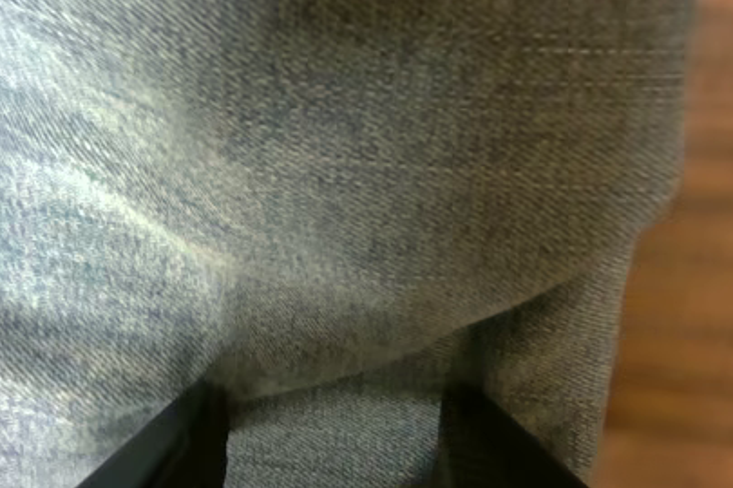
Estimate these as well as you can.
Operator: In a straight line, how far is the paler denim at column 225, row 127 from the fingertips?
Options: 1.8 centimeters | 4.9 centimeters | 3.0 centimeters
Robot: 4.9 centimeters
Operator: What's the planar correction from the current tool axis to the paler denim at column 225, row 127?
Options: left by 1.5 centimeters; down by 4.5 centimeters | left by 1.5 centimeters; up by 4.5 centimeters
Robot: left by 1.5 centimeters; up by 4.5 centimeters
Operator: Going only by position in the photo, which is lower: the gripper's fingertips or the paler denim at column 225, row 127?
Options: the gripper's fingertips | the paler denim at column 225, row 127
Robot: the gripper's fingertips
